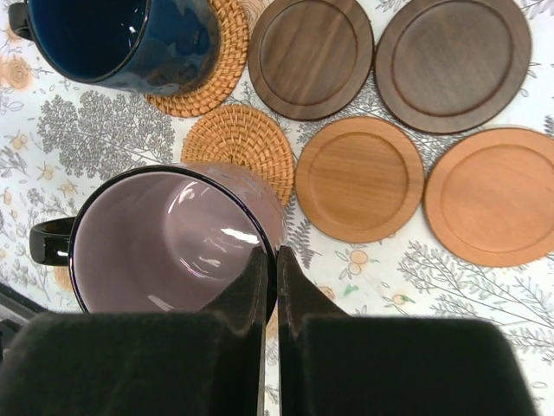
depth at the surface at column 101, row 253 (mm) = 156
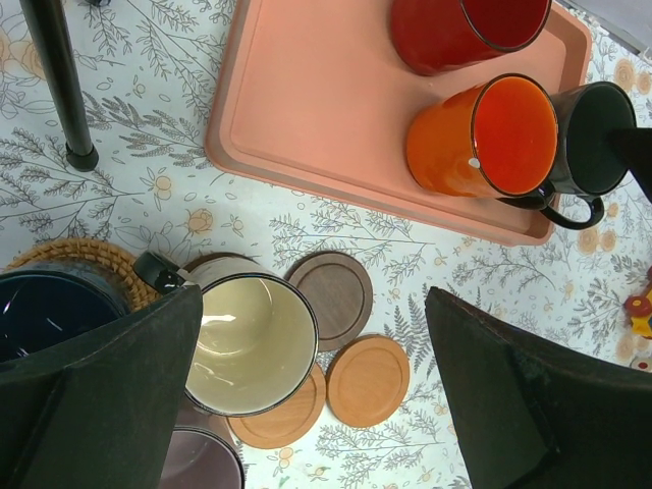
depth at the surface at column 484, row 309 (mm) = 433
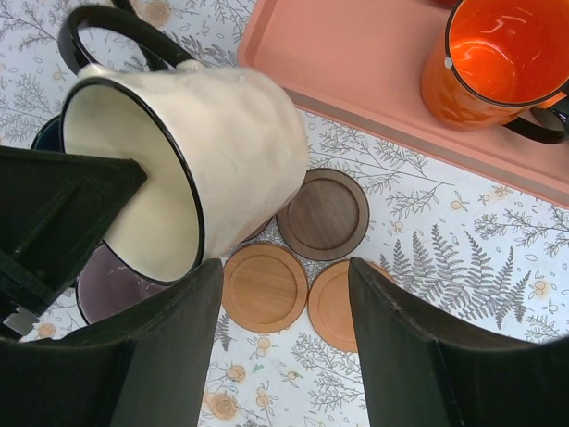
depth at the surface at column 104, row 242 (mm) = 180
